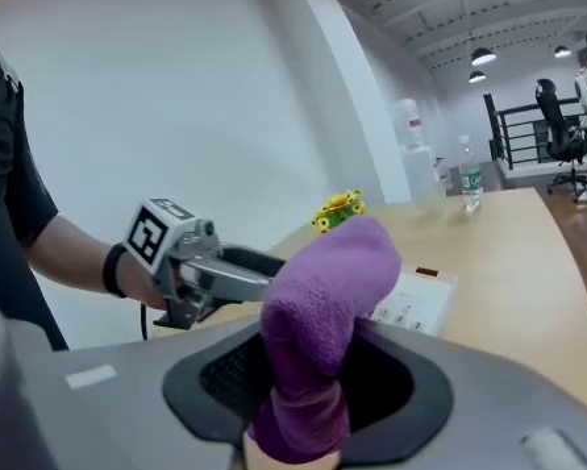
[request] What's the depth of the cloth at (317, 325) in this frame in mm? Leave out the unit.
[reply] 78
[request] What is the depth value of the spot at (396, 63) in mm? Leave out the unit.
[reply] 2480
[request] Can you tell how far the spot at (262, 123) is from the camera in mm? Leave out the unit.
[reply] 929
